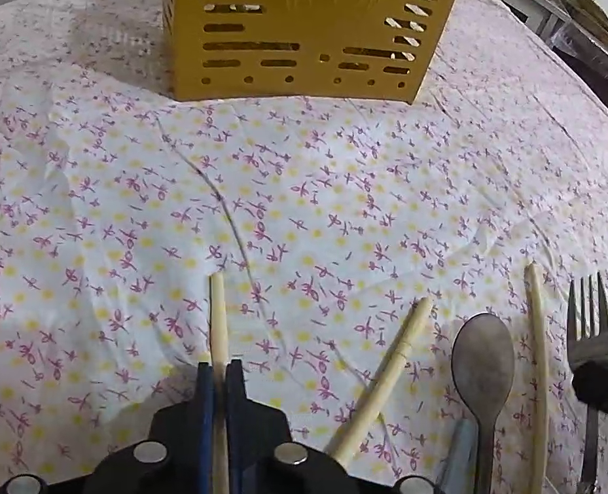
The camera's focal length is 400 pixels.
Query: What's the camera depth reading for the pale chopstick at <218, 317> (mm)? Digits only.
Result: 135
Query: Work out whether the spot at <8, 108> or the spot at <71, 46> is the more distant one.
Result: spot at <71, 46>
Query: distance camera the spot at <269, 201>
(Unit: mm) Digits only.
Result: 168
Query: From the camera, how far is the spot at <63, 124> (mm)? Digits only.
Result: 164
Query: Is the spot at <345, 75> more remote from the camera than the spot at <493, 57>? (yes/no)
Result: No
Query: Work out how far the pale chopstick at <218, 317> is from the spot at <269, 201>. (Unit: mm) Digits only.
Result: 56
Query: Estimate how far from the lens the spot at <128, 438> is. (Unit: mm) Digits only.
Result: 106
